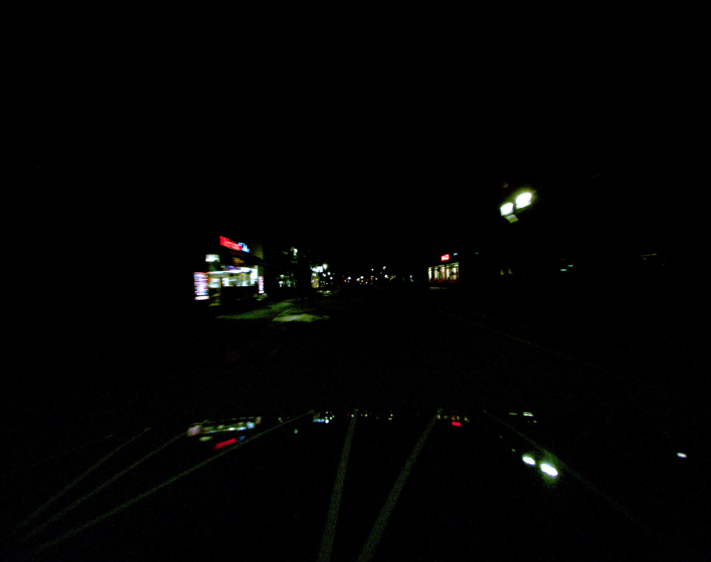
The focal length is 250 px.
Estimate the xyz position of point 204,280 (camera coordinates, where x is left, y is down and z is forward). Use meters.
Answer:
(7.14, -0.16, 11.70)

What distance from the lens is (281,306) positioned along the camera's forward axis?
57.4ft

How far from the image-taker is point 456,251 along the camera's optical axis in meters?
15.0

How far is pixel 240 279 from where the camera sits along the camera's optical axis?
18510 mm

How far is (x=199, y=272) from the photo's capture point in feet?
37.6

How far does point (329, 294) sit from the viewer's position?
24.9 m

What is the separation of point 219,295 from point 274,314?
3.01 m

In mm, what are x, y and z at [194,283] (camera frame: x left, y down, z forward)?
(7198, -19, 11087)

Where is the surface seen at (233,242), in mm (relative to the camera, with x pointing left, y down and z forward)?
(7235, -2382, 14589)

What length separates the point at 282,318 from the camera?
11.9 m

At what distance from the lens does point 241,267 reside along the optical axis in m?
15.7

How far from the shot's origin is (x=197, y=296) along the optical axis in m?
11.1

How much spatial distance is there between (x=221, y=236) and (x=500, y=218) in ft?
74.4

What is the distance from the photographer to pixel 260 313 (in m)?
13.9
